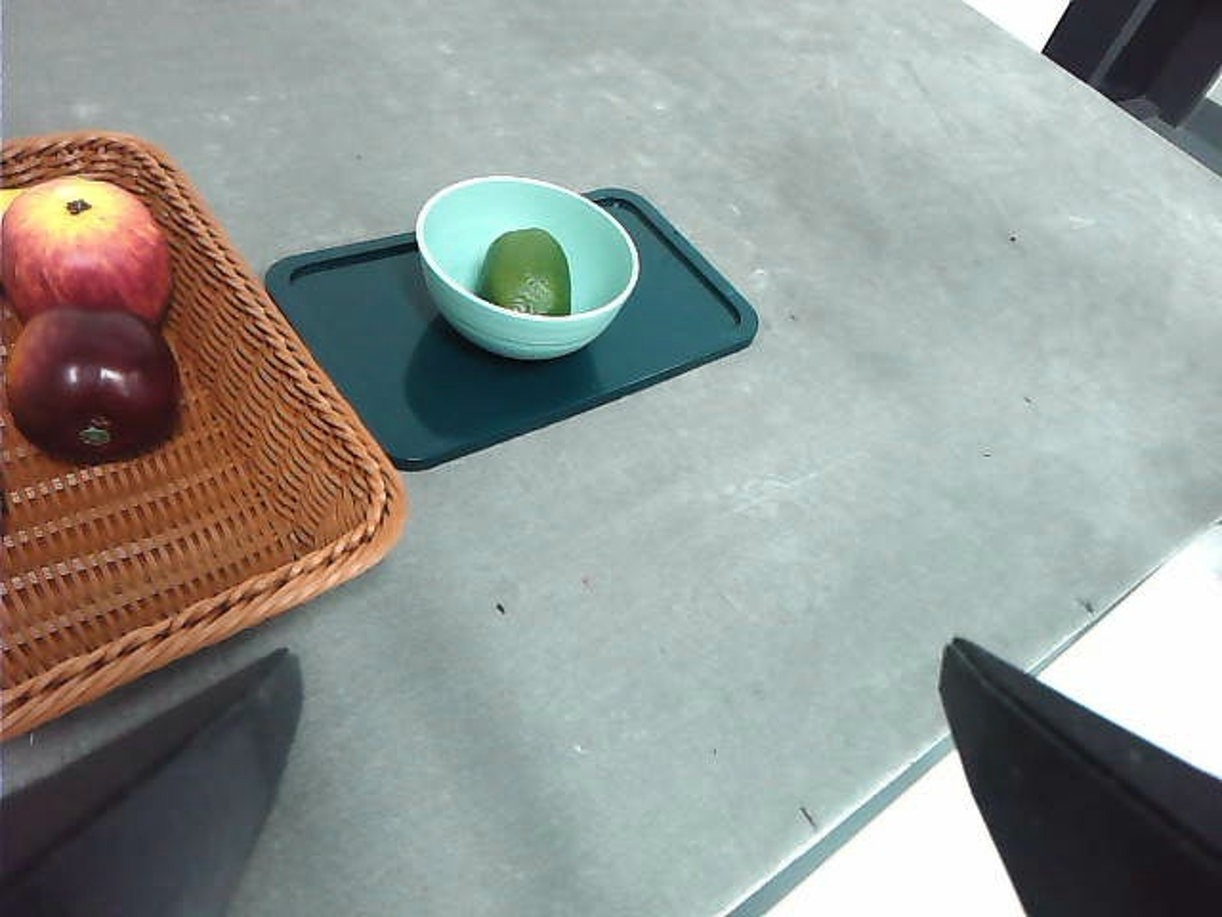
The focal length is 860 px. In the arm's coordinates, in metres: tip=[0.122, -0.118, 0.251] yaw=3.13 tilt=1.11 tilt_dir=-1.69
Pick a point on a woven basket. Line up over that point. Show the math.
Woven basket: at (231, 514)
Spot straight below the gripper: below the image
Gap right in the image ≈ -0.130 m
Gap up in the image ≈ 0.180 m
Image right, in the arm's axes = (cos(yaw), sin(yaw)) = (cos(3.13), sin(3.13)) = (-1.000, 0.012)
Image up, in the arm's axes = (-sin(yaw), cos(yaw)) = (-0.012, -1.000)
Move = gap right * image right + gap up * image up = -0.130 * (-1.000, 0.012) + 0.180 * (-0.012, -1.000) = (0.128, -0.182) m
Goal = tip + move = (0.122, -0.118) + (0.128, -0.182) = (0.250, -0.300) m
Length of the move = sqrt(0.128^2 + (-0.182)^2) = 0.223 m
Lined up already (within 0.02 m)? 0.223 >= 0.02, so no
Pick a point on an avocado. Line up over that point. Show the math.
Avocado: at (526, 272)
Spot straight below the gripper: below the image
Gap right in the image ≈ -0.018 m
Gap up in the image ≈ 0.332 m
Image right, in the arm's axes = (cos(yaw), sin(yaw)) = (cos(3.13), sin(3.13)) = (-1.000, 0.012)
Image up, in the arm's axes = (-sin(yaw), cos(yaw)) = (-0.012, -1.000)
Move = gap right * image right + gap up * image up = -0.018 * (-1.000, 0.012) + 0.332 * (-0.012, -1.000) = (0.014, -0.332) m
Goal = tip + move = (0.122, -0.118) + (0.014, -0.332) = (0.136, -0.450) m
Length of the move = sqrt(0.014^2 + (-0.332)^2) = 0.332 m
Lined up already (within 0.02 m)? 0.332 >= 0.02, so no
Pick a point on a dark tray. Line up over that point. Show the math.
Dark tray: at (652, 333)
Spot straight below the gripper: below the image
Gap right in the image ≈ 0.064 m
Gap up in the image ≈ 0.357 m
Image right, in the arm's axes = (cos(yaw), sin(yaw)) = (cos(3.13), sin(3.13)) = (-1.000, 0.012)
Image up, in the arm's axes = (-sin(yaw), cos(yaw)) = (-0.012, -1.000)
Move = gap right * image right + gap up * image up = 0.064 * (-1.000, 0.012) + 0.357 * (-0.012, -1.000) = (-0.068, -0.356) m
Goal = tip + move = (0.122, -0.118) + (-0.068, -0.356) = (0.054, -0.474) m
Length of the move = sqrt((-0.068)^2 + (-0.356)^2) = 0.362 m
Lined up already (within 0.02 m)? 0.362 >= 0.02, so no
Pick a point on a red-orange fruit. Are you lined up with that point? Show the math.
Red-orange fruit: at (86, 243)
Spot straight below the gripper: below the image
Gap right in the image ≈ -0.205 m
Gap up in the image ≈ 0.262 m
Image right, in the arm's axes = (cos(yaw), sin(yaw)) = (cos(3.13), sin(3.13)) = (-1.000, 0.012)
Image up, in the arm's axes = (-sin(yaw), cos(yaw)) = (-0.012, -1.000)
Move = gap right * image right + gap up * image up = -0.205 * (-1.000, 0.012) + 0.262 * (-0.012, -1.000) = (0.202, -0.264) m
Goal = tip + move = (0.122, -0.118) + (0.202, -0.264) = (0.324, -0.382) m
Length of the move = sqrt(0.202^2 + (-0.264)^2) = 0.332 m
Lined up (within 0.02 m)? 0.332 >= 0.02, so no
